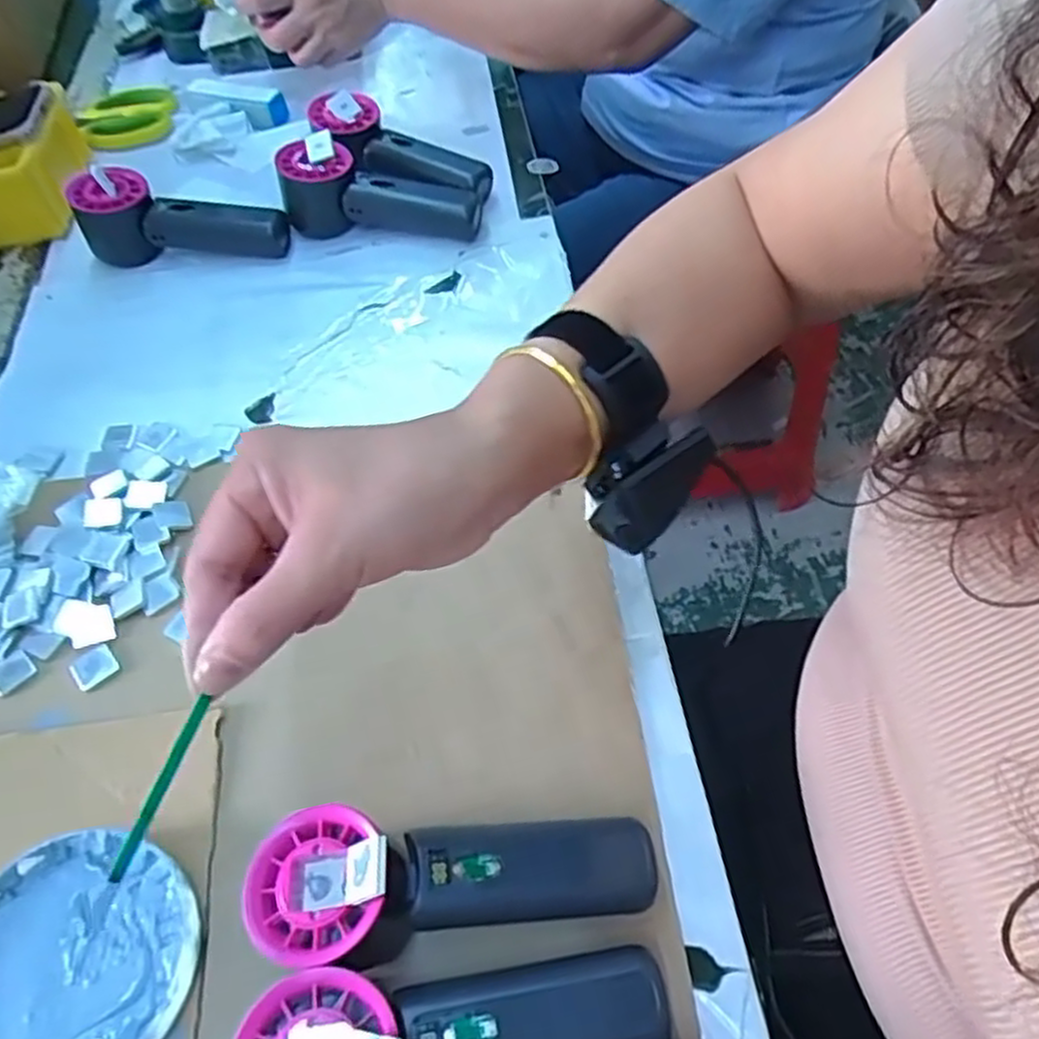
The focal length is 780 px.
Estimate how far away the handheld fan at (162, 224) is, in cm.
59.8
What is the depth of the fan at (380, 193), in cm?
60.2
